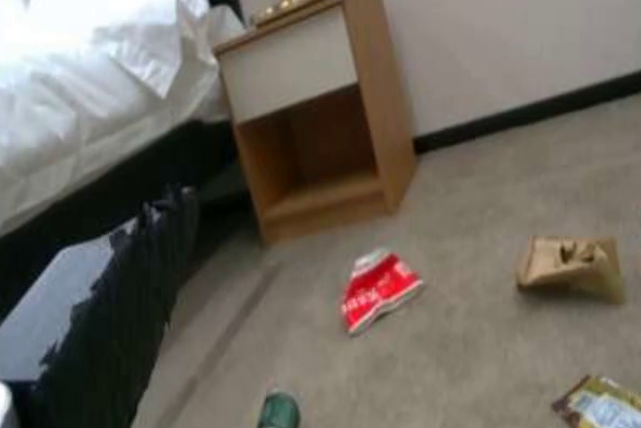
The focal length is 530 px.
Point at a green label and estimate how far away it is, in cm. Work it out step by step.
Location: (281, 414)
Endpoints: (261, 409), (299, 420)
Size in the image = sqrt((299 - 261)^2 + (420 - 409)^2) = 40 px
Actual size: about 5.5 cm
Distance = focal length * actual size / size in the image = 530 * 5.5 / 40 = 72.9 cm
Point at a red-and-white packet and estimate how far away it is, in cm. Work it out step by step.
Location: (383, 281)
Endpoints: (341, 307), (406, 264)
Size in the image = sqrt((406 - 341)^2 + (307 - 264)^2) = 78 px
Actual size: about 14.6 cm
Distance = focal length * actual size / size in the image = 530 * 14.6 / 78 = 99.2 cm
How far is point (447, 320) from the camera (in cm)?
91.5
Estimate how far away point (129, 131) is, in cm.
113.3
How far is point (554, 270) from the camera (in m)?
0.838
